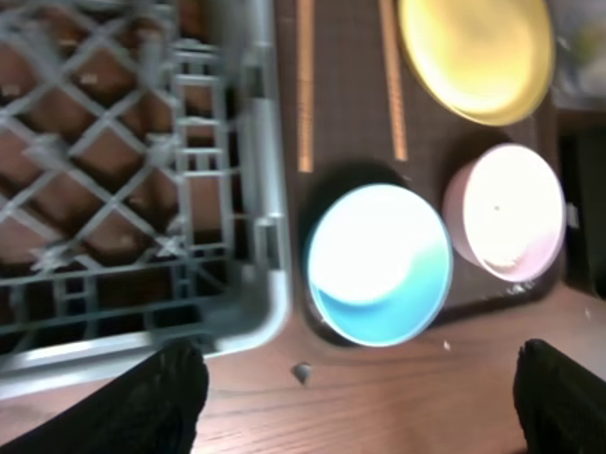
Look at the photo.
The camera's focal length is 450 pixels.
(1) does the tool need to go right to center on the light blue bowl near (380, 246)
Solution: yes
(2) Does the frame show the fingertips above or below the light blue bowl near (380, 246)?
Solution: below
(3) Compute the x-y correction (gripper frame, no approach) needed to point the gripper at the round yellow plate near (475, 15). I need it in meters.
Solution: 0.119 m to the right and 0.050 m up
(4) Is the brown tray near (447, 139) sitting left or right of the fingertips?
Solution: right
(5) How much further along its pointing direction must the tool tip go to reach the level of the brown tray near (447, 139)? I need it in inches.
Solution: about 13.2 in
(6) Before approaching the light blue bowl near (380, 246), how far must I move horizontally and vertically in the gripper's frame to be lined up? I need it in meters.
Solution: 0.022 m to the right and 0.121 m down
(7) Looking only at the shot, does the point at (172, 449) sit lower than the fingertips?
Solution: yes
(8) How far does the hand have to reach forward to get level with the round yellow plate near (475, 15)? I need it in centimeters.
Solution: about 40.6 cm
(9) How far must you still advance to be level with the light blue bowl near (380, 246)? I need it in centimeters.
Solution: about 25.1 cm
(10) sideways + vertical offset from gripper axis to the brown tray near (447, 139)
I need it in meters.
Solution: 0.088 m to the right and 0.055 m down
